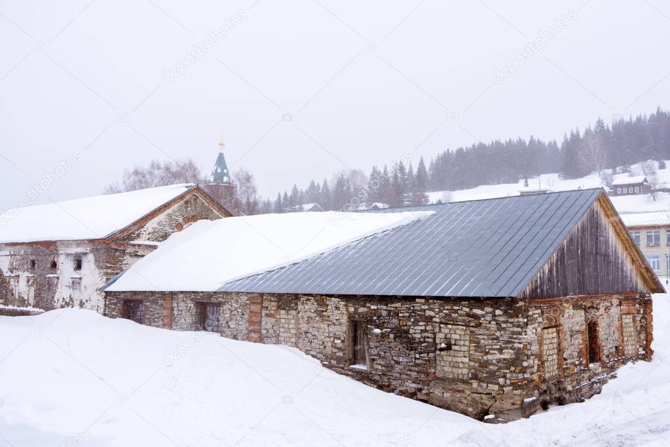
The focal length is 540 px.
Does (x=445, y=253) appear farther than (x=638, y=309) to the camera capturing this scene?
No

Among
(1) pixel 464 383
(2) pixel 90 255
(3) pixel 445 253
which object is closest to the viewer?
(1) pixel 464 383

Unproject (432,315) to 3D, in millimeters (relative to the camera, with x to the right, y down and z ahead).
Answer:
(2289, 2159, 12742)

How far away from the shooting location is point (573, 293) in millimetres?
13523

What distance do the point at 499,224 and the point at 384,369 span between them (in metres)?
5.14

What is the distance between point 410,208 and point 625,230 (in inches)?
274

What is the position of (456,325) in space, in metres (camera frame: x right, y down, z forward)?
(2.77, 2.32, 12.36)

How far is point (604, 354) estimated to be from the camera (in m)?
15.1

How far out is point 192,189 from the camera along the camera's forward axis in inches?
965

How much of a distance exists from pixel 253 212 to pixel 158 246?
91.5 ft

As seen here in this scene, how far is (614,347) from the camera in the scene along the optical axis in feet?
51.8

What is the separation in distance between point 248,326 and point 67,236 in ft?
37.4

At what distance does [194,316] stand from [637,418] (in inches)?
498

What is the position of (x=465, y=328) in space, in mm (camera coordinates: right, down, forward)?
(2935, 2368, 12234)

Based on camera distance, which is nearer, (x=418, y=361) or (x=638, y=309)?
(x=418, y=361)

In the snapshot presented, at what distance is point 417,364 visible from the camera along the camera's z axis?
12906 millimetres

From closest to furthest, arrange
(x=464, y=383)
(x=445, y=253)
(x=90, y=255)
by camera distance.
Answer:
(x=464, y=383), (x=445, y=253), (x=90, y=255)

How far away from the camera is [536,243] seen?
1319 cm

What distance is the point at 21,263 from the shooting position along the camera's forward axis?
24.4 m

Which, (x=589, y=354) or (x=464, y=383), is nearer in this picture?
(x=464, y=383)

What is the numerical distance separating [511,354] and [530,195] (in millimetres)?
6200

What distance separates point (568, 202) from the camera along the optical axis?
14867 mm

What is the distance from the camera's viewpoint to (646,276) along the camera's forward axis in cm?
1744
